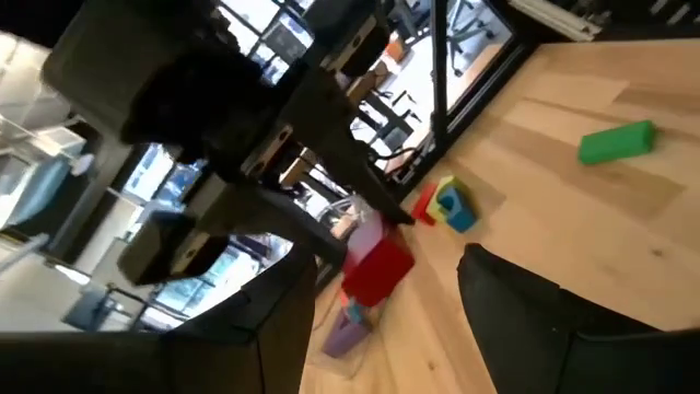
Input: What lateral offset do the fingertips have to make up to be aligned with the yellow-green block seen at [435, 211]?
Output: right 10.4 cm
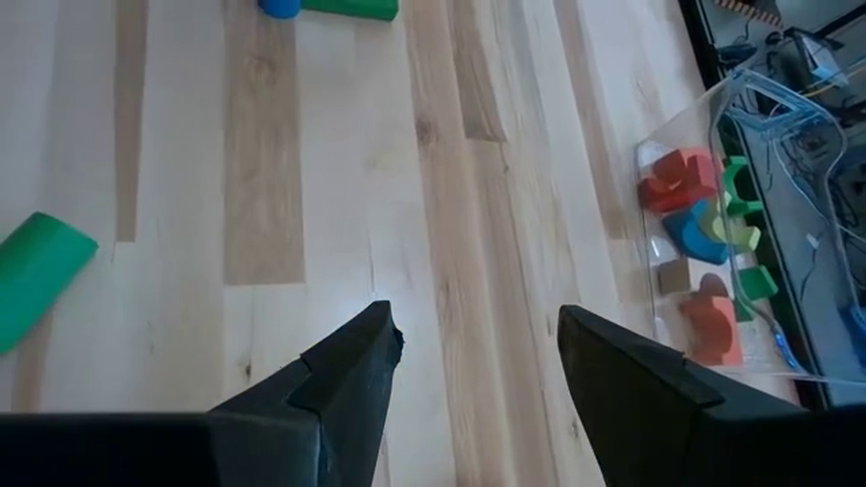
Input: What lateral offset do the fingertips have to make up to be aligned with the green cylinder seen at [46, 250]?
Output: left 18.8 cm
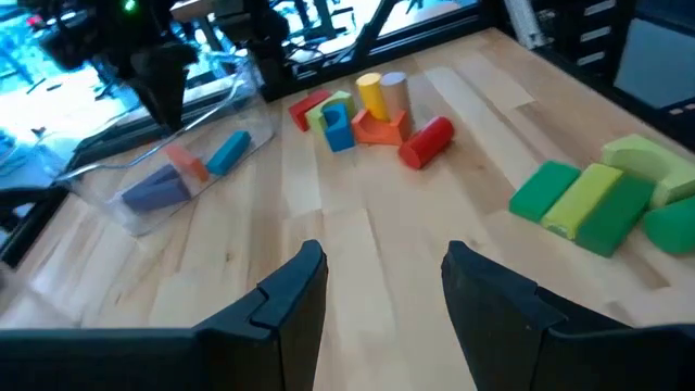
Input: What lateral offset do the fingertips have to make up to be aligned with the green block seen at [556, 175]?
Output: right 16.2 cm
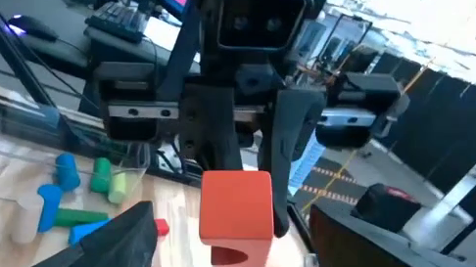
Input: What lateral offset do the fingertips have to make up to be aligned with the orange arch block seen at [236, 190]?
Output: right 0.2 cm
